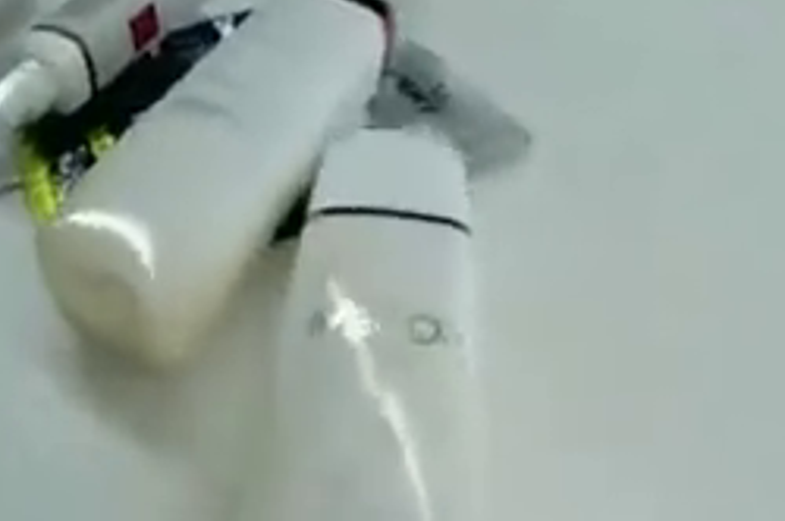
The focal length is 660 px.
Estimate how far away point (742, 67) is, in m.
0.282
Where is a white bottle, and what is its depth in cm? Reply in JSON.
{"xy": [152, 240], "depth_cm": 13.5}
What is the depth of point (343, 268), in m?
0.142
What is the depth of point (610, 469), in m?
0.147
